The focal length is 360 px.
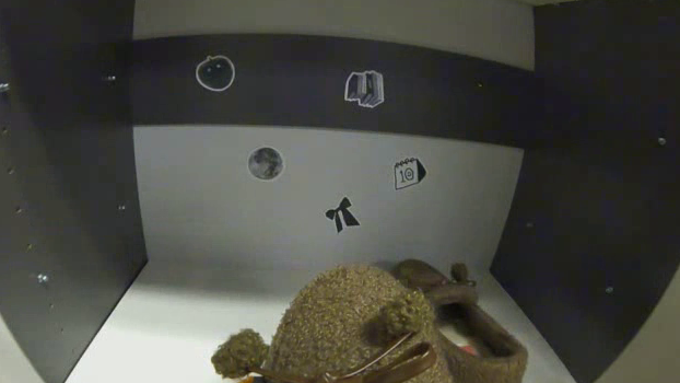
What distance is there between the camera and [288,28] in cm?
34.2

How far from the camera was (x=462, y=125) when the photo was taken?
1.354 feet

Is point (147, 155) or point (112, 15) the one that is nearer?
point (112, 15)

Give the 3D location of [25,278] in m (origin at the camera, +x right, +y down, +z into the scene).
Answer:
(-0.211, 0.066, 0.159)

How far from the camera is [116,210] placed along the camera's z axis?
321mm

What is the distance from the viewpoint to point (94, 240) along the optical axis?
271mm

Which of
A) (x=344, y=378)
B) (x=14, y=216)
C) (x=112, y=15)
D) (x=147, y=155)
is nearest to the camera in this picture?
(x=344, y=378)

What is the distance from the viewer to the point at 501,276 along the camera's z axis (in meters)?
0.45

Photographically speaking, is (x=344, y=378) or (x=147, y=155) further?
(x=147, y=155)

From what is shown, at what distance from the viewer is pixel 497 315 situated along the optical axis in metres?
0.39

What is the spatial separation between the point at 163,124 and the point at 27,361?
0.31 metres

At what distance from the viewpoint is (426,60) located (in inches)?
14.85

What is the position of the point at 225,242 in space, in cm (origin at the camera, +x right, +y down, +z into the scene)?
(-14.5, 7.4, 42.5)

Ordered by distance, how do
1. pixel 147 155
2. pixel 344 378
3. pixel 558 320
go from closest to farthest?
pixel 344 378 → pixel 558 320 → pixel 147 155

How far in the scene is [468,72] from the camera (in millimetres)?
389

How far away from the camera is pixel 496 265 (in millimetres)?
464

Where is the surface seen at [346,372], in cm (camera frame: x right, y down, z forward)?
(0.5, 7.1, 10.8)

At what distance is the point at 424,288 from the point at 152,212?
1.104 feet

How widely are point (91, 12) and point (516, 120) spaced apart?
0.50m

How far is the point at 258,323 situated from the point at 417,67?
37.0 cm

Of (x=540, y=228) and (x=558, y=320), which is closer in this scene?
(x=558, y=320)

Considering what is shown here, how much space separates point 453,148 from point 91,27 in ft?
1.39

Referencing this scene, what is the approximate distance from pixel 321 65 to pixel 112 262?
1.101 ft
